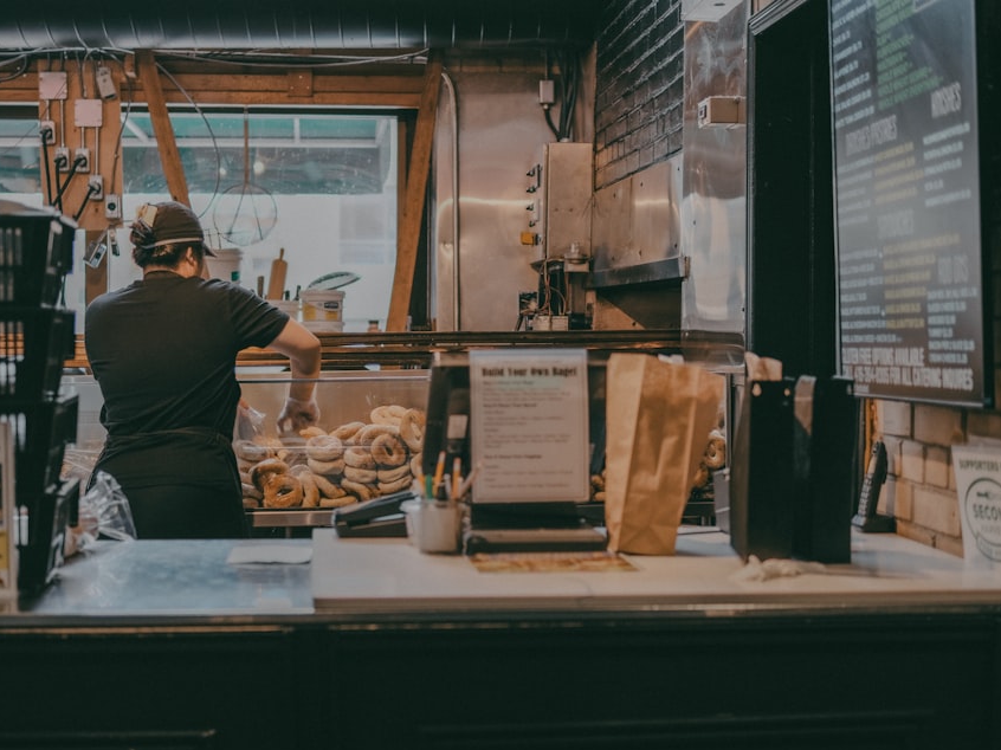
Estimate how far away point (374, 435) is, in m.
3.525
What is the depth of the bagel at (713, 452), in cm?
370.7
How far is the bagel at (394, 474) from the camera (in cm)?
347.3
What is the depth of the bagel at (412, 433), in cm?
352.6
